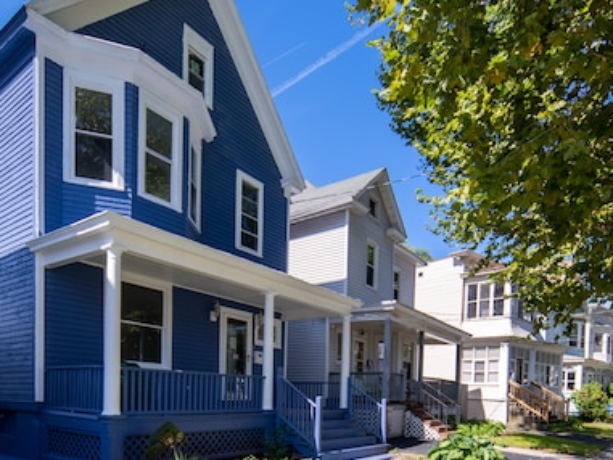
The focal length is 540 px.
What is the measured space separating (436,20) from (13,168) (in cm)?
803

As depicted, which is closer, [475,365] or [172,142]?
[172,142]

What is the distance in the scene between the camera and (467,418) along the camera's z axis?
2264cm

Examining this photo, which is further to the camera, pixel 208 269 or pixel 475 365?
pixel 475 365

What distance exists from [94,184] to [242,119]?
5.61 metres

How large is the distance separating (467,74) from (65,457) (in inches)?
318

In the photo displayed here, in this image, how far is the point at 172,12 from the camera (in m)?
12.1

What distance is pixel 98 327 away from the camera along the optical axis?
9.90 meters

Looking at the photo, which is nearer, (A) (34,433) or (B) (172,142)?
(A) (34,433)

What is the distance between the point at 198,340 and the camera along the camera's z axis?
12.2 m

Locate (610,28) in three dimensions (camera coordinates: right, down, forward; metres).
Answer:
(3.41, -2.28, 6.22)

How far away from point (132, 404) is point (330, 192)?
44.6 ft

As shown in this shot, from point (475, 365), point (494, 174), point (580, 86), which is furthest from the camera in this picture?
point (475, 365)

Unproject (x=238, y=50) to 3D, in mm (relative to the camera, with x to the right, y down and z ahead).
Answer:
(-1841, -4848, 14297)

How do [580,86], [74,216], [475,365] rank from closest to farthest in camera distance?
[580,86] → [74,216] → [475,365]

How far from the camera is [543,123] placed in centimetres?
714

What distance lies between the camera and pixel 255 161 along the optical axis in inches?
579

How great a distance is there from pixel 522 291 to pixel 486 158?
484cm

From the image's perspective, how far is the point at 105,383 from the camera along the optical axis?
7812mm

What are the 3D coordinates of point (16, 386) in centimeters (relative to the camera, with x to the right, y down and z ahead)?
(-515, 278, 937)

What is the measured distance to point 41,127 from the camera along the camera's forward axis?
915cm

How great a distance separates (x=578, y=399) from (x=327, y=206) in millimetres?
17569

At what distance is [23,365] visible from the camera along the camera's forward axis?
9.26 metres
